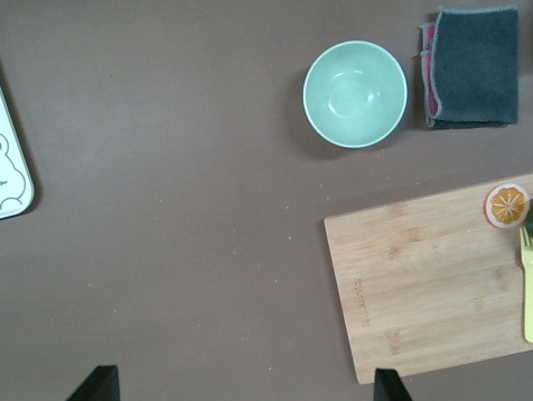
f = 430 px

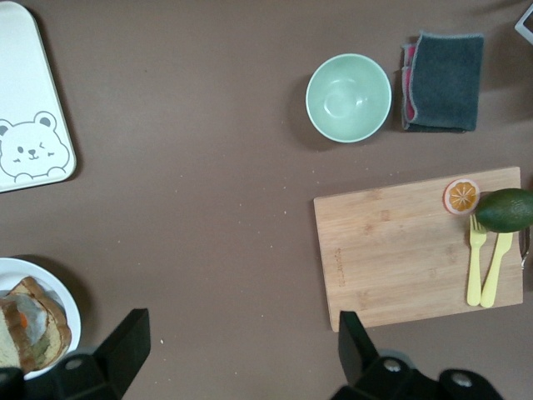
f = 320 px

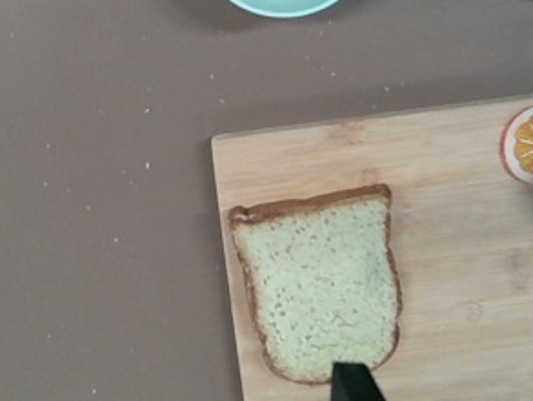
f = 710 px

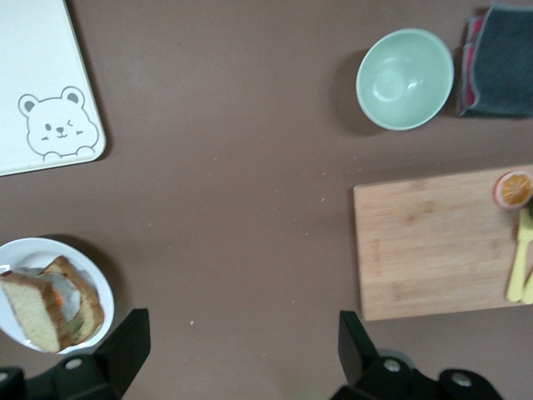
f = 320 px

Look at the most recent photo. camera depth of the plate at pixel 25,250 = 536 mm.
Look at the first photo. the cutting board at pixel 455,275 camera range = 557 mm.
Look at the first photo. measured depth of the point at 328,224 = 562 mm.
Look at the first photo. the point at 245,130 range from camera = 566 mm.
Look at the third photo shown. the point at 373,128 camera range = 509 mm.
